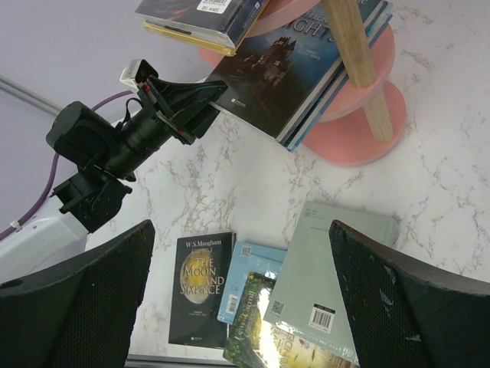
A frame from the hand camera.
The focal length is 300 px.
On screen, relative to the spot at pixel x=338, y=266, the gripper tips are higher.
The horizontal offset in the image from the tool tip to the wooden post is 9.4 centimeters right.
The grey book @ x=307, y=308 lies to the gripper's right.
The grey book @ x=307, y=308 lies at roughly 45.5 centimeters from the camera.
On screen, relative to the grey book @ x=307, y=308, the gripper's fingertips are higher.
